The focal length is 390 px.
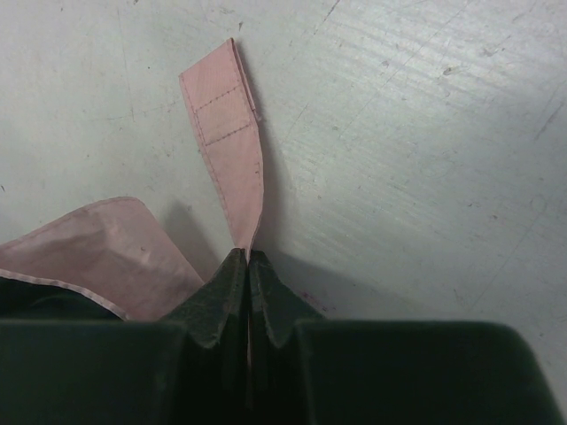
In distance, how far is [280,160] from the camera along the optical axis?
5.49 inches

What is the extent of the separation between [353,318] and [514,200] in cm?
6.3

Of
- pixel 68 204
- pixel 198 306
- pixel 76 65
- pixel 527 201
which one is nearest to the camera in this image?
pixel 198 306

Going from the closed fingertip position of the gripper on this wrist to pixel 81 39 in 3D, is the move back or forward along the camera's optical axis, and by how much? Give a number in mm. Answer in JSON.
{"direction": "forward", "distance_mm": 27}

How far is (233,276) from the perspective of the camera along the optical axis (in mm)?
110

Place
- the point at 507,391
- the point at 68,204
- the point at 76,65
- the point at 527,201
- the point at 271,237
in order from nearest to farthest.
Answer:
the point at 507,391, the point at 527,201, the point at 271,237, the point at 76,65, the point at 68,204

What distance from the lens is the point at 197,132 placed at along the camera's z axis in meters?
0.152

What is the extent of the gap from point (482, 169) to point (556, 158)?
1.7 cm

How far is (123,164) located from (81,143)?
3.2cm

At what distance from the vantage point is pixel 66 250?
119 mm

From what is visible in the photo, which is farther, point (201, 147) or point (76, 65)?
point (76, 65)

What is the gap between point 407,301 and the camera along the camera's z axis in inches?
5.02

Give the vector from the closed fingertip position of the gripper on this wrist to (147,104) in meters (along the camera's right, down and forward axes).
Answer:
(-0.045, -0.066, 0.015)

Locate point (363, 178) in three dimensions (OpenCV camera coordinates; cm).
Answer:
(2.6, -1.1, 12.7)

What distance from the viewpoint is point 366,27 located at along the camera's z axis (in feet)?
0.386

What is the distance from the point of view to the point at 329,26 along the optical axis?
123 mm

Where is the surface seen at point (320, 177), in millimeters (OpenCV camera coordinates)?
(12, -12, 134)

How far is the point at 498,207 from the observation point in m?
0.111

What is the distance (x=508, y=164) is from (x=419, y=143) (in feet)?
0.078

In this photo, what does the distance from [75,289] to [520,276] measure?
12.9cm

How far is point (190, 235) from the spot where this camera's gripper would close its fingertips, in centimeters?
3.3

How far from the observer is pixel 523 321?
0.372 ft

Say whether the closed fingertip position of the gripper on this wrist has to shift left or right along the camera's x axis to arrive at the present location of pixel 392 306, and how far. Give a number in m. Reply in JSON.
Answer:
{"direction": "right", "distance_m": 0.050}

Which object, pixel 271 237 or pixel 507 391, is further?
pixel 271 237

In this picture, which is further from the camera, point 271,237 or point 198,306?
point 271,237

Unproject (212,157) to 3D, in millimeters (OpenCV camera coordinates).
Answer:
(-28, -22, 150)

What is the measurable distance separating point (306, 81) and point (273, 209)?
0.153 feet
